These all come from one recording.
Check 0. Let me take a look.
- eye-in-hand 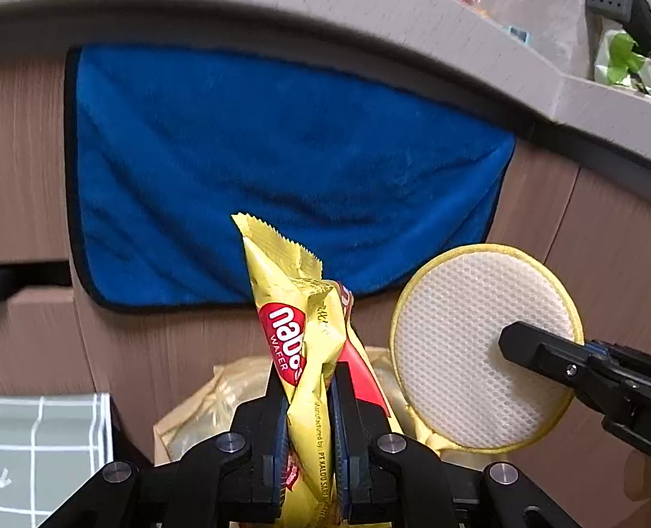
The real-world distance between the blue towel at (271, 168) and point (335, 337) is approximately fourteen centimetres.
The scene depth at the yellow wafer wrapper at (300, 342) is ten centimetres.
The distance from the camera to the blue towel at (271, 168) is twenty-two centimetres.
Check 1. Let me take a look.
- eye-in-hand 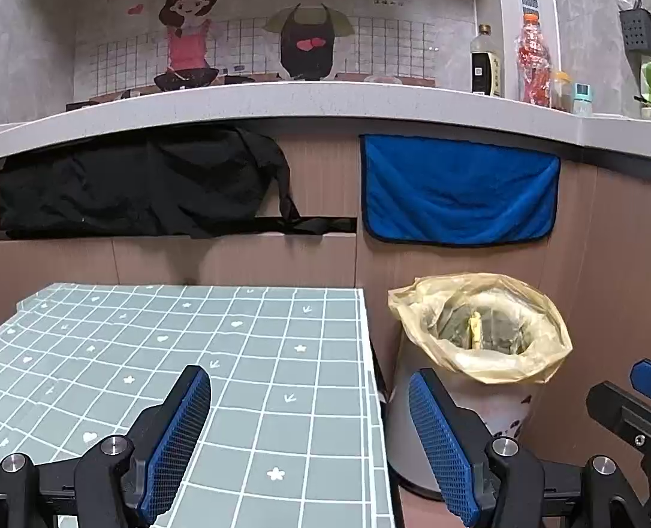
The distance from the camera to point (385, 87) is forty-nine centimetres.
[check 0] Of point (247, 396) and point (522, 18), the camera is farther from point (522, 18).
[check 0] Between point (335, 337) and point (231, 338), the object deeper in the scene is point (231, 338).
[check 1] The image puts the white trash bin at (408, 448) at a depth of fifty-two centimetres.
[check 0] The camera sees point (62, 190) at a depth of seventeen centimetres.
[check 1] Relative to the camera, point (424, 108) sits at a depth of fifty centimetres.
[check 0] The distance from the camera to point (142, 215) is nineteen centimetres.
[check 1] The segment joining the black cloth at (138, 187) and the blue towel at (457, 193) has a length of fifty-two centimetres.
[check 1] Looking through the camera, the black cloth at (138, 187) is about fifty-four centimetres away.
